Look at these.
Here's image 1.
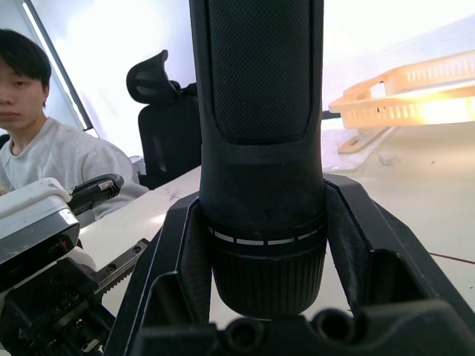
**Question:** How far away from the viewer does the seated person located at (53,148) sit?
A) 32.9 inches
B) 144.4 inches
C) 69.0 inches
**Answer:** A) 32.9 inches

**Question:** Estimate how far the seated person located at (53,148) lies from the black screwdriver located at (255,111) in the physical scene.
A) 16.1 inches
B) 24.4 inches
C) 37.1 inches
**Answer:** C) 37.1 inches

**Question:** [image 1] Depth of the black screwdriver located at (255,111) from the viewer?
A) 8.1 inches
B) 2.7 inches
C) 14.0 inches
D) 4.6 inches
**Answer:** B) 2.7 inches

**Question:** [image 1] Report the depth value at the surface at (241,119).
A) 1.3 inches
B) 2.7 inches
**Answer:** B) 2.7 inches

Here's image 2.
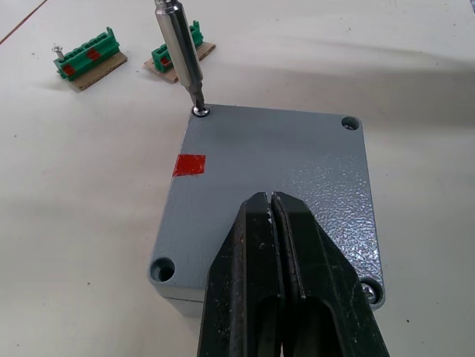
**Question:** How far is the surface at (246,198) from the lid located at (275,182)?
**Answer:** 0.5 inches

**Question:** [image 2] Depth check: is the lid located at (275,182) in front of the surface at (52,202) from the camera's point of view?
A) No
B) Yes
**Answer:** B) Yes

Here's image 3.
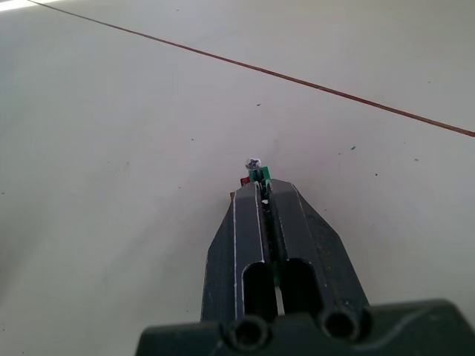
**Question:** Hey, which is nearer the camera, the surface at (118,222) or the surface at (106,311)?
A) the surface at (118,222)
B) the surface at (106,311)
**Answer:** B) the surface at (106,311)

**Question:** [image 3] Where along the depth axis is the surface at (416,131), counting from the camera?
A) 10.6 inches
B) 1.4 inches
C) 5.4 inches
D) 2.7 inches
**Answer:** C) 5.4 inches

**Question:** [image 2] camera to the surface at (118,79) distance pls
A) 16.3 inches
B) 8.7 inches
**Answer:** B) 8.7 inches

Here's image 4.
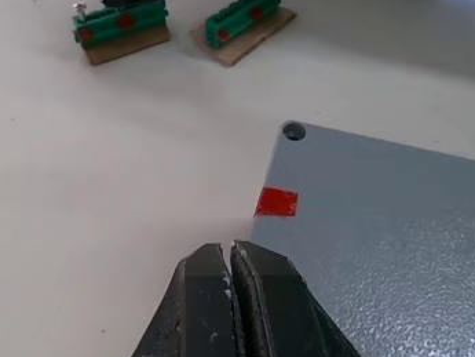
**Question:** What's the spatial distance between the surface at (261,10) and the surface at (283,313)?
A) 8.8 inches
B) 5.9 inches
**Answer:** A) 8.8 inches

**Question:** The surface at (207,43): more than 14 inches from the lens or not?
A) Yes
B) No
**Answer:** B) No

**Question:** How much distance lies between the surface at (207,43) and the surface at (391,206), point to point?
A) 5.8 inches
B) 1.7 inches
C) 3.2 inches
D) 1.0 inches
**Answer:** A) 5.8 inches

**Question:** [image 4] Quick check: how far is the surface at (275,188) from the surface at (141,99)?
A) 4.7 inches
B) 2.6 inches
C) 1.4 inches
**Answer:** A) 4.7 inches

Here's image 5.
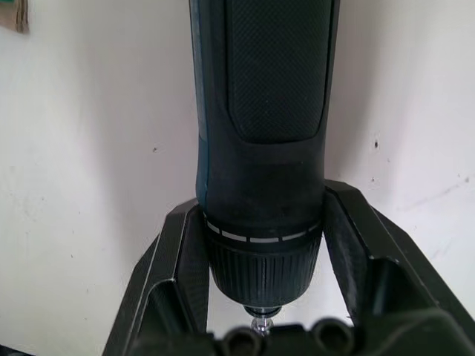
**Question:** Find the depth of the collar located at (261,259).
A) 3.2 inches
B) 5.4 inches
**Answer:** A) 3.2 inches

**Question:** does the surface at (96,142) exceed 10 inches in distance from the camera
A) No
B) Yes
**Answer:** A) No

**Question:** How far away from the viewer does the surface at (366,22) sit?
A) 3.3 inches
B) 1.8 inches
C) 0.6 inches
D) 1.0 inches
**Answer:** A) 3.3 inches

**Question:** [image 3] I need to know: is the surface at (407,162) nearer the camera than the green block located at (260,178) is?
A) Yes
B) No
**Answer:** B) No

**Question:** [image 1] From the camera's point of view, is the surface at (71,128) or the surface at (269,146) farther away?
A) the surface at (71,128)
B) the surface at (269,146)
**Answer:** A) the surface at (71,128)

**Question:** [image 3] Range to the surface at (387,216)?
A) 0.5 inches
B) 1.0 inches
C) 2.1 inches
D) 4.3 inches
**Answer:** D) 4.3 inches

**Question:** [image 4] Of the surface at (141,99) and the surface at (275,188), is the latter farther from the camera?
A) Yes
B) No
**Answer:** B) No

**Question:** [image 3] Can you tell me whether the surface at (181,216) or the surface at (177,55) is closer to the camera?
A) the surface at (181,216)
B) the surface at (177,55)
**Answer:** A) the surface at (181,216)

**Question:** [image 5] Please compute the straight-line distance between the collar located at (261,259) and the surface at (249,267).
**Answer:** 0.2 inches

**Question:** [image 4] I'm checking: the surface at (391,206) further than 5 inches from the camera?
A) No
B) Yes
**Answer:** B) Yes

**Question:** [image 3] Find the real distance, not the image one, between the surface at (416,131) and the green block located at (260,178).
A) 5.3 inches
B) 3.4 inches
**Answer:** B) 3.4 inches

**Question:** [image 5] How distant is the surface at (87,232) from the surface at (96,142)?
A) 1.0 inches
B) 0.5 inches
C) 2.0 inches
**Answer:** C) 2.0 inches

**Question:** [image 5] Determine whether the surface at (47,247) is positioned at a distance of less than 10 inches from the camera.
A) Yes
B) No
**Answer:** A) Yes

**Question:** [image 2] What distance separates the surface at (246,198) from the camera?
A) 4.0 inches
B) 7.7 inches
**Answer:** A) 4.0 inches

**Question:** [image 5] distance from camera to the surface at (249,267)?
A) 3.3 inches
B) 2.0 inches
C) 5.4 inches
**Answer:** A) 3.3 inches

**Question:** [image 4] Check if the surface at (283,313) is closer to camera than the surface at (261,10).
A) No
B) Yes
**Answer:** B) Yes

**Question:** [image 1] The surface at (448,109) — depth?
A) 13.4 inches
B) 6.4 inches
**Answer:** A) 13.4 inches

